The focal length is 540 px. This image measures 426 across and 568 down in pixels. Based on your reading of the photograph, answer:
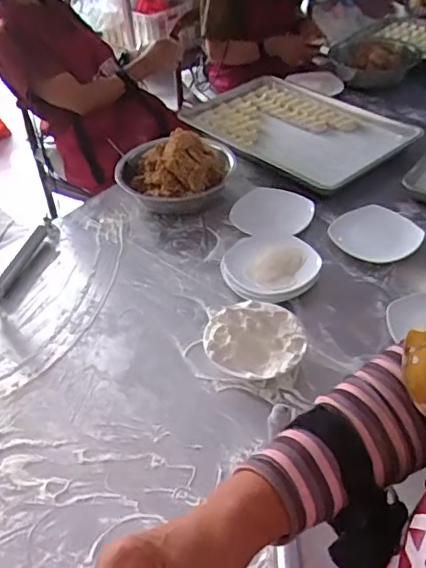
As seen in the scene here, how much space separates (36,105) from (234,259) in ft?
3.02

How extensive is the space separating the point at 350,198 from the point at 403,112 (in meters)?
0.47

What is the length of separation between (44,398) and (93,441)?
5.44 inches

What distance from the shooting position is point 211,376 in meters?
0.94

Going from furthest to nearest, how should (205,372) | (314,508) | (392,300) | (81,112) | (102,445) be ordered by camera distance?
1. (81,112)
2. (392,300)
3. (205,372)
4. (102,445)
5. (314,508)

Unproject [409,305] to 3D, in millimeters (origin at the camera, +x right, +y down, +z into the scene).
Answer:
(373, 42, 1029)

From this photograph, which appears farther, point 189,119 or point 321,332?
point 189,119

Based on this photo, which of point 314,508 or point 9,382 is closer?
point 314,508

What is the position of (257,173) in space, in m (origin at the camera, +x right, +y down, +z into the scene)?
(0.116, -0.290, 1.438)

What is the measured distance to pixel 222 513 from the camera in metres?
0.33

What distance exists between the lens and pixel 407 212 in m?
1.27

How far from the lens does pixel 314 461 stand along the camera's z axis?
0.36 m

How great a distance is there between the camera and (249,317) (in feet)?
3.12

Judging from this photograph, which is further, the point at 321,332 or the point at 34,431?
the point at 321,332

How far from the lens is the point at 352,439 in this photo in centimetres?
38.6

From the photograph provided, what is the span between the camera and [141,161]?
137.1cm

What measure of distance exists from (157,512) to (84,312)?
0.46m

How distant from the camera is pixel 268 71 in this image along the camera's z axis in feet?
6.15

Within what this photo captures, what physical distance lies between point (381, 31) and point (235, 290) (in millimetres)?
1435

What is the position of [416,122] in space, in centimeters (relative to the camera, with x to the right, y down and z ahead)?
(56.0, -44.3, 151.2)

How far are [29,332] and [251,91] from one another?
3.669 ft

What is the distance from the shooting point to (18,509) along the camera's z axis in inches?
30.92

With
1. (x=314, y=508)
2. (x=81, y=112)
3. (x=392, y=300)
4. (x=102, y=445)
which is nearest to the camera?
(x=314, y=508)
